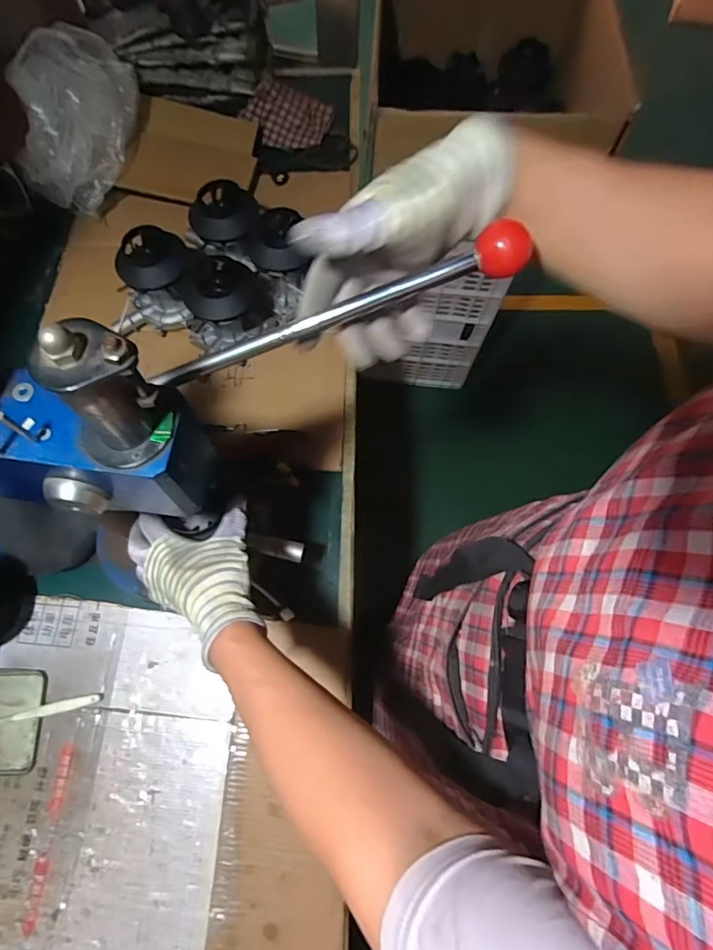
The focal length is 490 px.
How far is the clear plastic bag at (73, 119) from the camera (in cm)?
81.8
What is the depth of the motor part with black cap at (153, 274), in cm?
78.3
